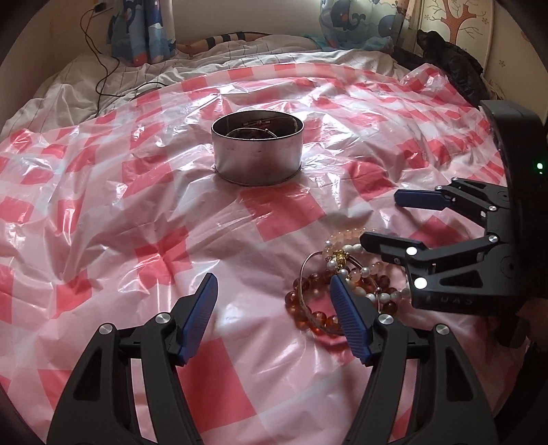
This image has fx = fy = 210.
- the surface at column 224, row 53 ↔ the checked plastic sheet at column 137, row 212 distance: 73.7 cm.
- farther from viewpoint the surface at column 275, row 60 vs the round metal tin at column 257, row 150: The surface at column 275, row 60.
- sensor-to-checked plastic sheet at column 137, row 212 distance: 16.7 cm.
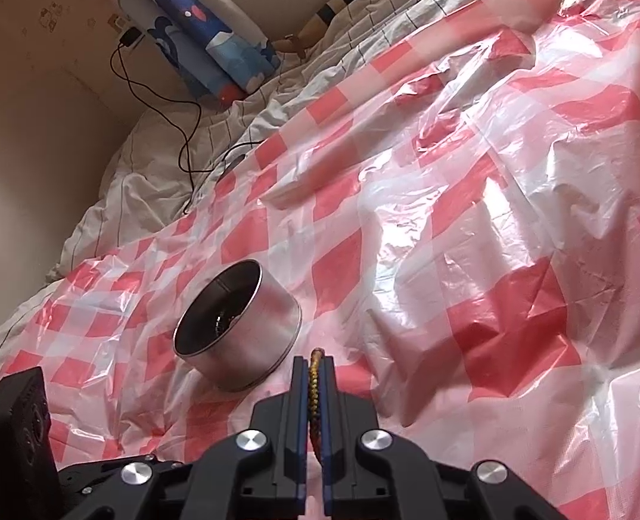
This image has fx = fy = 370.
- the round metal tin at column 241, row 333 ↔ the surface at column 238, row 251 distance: 15.3 cm.
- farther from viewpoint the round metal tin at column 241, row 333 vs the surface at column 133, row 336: The surface at column 133, row 336.
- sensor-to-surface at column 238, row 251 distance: 38.3 cm.
